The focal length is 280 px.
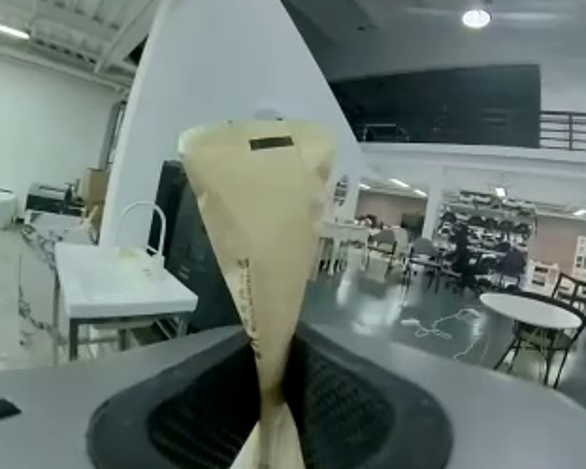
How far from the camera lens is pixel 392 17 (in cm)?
591.7

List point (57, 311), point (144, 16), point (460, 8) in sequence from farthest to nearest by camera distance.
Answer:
point (460, 8) > point (144, 16) > point (57, 311)

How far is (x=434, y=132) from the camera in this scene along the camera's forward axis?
21.051 ft

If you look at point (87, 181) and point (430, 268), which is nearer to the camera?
point (87, 181)

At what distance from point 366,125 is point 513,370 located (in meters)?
7.055

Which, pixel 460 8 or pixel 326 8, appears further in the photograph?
pixel 326 8

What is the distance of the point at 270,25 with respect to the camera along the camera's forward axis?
9.230 feet

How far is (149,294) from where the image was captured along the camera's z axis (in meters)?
1.044

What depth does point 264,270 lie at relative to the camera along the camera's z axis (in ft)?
0.327

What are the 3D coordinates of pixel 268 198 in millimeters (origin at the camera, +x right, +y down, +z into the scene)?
(-8, -12, 98)

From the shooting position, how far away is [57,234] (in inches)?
56.95

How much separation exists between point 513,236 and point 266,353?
647.2 cm

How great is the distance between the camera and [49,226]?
1.443 m

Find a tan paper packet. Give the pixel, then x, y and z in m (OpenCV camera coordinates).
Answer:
[259,217], at (-0.012, -0.006, 0.098)

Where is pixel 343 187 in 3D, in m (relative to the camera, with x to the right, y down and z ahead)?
(0.855, -0.773, 4.681)

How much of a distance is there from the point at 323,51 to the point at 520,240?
702.6cm

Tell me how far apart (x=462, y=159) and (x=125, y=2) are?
6396mm

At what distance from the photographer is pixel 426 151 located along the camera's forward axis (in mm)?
5888
